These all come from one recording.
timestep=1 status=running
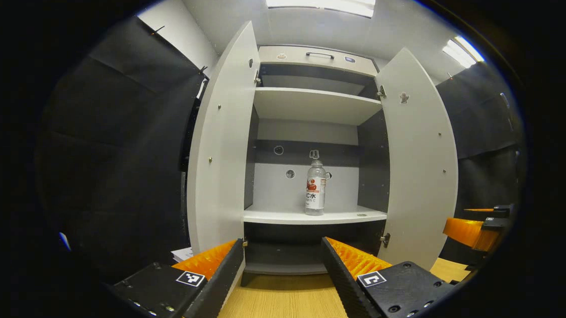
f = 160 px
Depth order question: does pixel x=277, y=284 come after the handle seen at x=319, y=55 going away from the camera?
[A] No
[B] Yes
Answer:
A
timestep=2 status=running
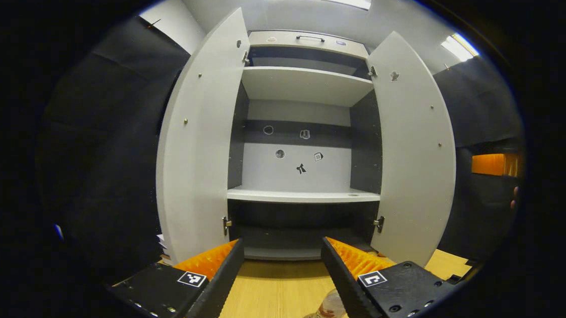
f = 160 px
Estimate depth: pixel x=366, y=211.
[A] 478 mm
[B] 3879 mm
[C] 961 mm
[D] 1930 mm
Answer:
A
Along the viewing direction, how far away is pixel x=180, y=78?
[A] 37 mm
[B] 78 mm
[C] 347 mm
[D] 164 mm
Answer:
D
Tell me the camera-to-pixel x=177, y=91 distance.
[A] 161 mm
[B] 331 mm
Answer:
A
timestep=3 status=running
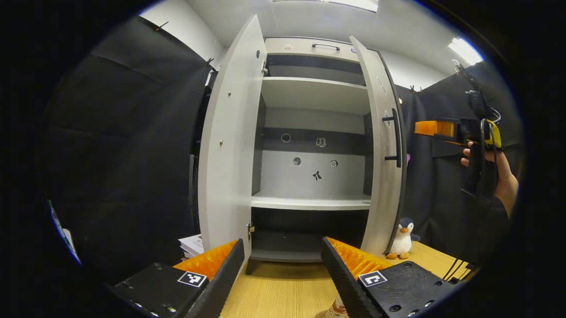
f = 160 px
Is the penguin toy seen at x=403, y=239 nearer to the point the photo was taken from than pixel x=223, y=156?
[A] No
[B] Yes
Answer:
A
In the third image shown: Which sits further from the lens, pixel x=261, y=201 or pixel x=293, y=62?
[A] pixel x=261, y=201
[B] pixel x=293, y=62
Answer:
B
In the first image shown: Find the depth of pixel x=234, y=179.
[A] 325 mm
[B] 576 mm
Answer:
A
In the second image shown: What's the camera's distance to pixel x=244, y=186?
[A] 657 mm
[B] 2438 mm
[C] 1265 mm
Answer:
A
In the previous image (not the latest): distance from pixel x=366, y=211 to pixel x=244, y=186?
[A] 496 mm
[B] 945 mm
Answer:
A
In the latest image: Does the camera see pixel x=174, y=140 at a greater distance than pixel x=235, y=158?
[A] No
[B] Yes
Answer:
B
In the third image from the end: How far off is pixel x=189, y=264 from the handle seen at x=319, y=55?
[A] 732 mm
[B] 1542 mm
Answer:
A
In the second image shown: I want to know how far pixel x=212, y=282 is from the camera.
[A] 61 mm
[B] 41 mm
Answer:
A
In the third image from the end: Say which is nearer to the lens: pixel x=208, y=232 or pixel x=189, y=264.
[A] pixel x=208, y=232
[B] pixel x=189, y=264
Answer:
B
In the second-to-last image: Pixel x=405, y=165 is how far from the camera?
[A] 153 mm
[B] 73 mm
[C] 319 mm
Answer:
C
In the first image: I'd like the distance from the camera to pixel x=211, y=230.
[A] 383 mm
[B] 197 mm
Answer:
B
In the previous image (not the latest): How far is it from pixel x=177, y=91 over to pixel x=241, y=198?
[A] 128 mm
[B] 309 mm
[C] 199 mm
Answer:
B
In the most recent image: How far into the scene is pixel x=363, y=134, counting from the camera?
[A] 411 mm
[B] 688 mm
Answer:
B
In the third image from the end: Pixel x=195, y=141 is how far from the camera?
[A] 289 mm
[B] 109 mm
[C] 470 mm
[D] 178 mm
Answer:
D
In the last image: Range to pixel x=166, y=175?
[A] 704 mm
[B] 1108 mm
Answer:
A
